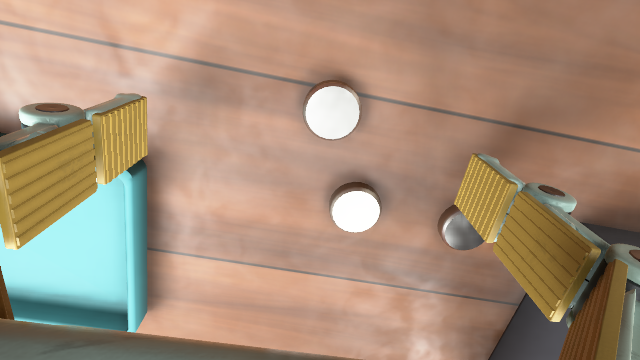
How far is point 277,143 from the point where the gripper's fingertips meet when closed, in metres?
0.039

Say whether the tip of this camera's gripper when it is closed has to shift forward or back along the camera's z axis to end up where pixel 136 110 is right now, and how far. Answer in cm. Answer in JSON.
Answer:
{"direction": "back", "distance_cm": 2.3}

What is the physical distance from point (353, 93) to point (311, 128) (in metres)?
0.032

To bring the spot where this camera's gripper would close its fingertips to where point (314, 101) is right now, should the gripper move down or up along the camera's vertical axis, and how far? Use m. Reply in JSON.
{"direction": "up", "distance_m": 0.031}

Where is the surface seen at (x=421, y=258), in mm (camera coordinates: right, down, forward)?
(77, 59, 271)

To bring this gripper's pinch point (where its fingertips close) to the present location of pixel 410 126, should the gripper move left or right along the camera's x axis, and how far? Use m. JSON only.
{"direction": "right", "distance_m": 0.062}

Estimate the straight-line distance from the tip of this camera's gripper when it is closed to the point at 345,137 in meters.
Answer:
0.039

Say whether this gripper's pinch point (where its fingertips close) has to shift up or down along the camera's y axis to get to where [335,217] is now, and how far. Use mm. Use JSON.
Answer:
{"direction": "down", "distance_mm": 41}

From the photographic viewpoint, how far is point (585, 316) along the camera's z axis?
103 mm

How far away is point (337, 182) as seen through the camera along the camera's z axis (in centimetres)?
24.3

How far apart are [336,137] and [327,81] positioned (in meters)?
0.034

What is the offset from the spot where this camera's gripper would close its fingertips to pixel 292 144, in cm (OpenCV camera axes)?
(-1.3, -0.8, 3.2)

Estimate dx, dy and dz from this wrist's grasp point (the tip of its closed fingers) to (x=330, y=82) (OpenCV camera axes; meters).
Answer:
(0.011, -0.041, 0.008)

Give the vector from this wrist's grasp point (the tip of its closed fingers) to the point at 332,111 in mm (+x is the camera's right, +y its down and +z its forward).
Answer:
(12, -25, 13)

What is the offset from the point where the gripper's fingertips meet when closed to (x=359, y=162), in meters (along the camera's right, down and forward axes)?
(0.031, 0.004, 0.038)

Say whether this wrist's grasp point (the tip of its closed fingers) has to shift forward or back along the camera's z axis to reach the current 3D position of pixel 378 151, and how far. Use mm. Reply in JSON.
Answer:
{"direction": "forward", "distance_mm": 34}

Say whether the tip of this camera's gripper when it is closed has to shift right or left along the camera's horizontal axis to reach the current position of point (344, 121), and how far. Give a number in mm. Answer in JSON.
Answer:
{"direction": "right", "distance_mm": 20}

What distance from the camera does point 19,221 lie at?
112 mm

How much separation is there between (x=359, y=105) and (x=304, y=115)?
0.109ft

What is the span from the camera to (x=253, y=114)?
0.731 ft
